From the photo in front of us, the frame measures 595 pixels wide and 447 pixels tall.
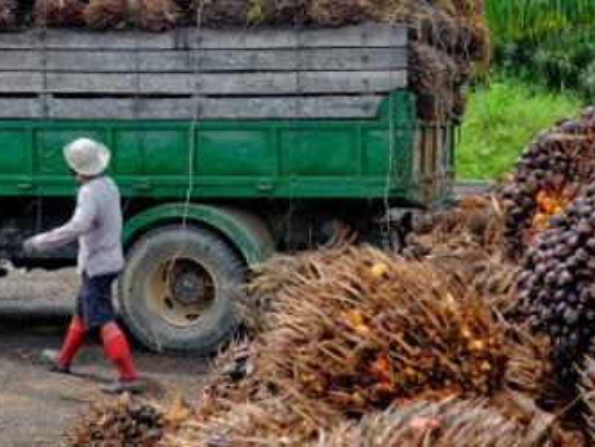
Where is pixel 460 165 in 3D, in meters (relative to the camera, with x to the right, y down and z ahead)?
(2.18, -0.78, 20.45)

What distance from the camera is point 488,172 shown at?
20.0 m

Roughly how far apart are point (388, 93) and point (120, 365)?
2231mm

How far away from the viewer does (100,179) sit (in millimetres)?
8346

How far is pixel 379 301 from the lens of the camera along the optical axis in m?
3.86

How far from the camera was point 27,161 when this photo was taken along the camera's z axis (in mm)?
9600

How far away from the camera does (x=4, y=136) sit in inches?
380

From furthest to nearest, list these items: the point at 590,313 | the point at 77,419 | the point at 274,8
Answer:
1. the point at 274,8
2. the point at 77,419
3. the point at 590,313

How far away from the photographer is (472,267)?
4.51m

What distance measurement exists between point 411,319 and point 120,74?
5.91m

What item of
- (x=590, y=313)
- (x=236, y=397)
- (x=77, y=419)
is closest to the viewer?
(x=590, y=313)

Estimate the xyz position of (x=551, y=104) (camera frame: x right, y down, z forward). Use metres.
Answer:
(4.02, -1.89, 24.07)

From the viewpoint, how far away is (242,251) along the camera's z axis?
9246 millimetres

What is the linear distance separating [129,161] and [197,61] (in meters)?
0.75

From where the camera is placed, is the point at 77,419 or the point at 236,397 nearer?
the point at 236,397

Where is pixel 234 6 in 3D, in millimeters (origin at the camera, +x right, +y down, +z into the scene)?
(-370, -1295, 9195)

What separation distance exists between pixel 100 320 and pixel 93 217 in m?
0.55

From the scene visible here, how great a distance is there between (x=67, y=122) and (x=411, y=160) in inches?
84.4

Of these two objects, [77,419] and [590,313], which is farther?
[77,419]

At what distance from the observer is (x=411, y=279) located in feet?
12.9

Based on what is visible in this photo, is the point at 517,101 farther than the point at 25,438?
Yes

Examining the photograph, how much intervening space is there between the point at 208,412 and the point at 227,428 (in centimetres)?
78

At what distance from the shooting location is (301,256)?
15.7 feet
